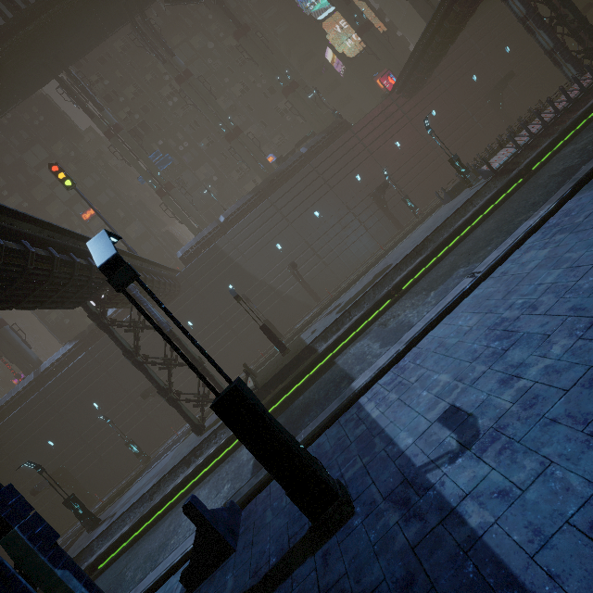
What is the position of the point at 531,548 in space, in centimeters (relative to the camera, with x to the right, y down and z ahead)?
(198, 213, 250)

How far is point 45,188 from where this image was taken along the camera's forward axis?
134 feet

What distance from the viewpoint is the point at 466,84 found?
3409 cm

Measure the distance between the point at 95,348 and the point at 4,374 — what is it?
189 ft

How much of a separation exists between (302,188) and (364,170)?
7.30 meters

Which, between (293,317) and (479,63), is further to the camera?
(479,63)

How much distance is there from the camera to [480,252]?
12.4 m

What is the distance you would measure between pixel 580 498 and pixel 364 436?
336 cm

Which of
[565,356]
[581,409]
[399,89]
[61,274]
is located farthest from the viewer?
[399,89]

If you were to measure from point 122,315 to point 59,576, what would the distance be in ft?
96.7

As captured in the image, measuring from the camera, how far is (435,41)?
26.2 m

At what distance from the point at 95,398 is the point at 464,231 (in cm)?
3519

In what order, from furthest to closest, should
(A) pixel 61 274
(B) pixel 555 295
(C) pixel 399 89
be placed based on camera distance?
1. (C) pixel 399 89
2. (A) pixel 61 274
3. (B) pixel 555 295

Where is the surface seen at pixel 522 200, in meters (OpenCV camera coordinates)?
(10.67, -4.53, 14.02)

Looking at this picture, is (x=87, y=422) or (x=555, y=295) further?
(x=87, y=422)

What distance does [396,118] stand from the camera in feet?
108

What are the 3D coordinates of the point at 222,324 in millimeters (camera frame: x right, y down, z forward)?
(-7671, 2943, 30875)

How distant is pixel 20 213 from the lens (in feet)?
37.7

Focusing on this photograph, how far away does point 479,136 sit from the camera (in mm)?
34031

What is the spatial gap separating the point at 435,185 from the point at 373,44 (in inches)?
823

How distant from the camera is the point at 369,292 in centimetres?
1725

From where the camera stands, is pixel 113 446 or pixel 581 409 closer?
pixel 581 409

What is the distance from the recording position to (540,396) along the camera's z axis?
3.61 m
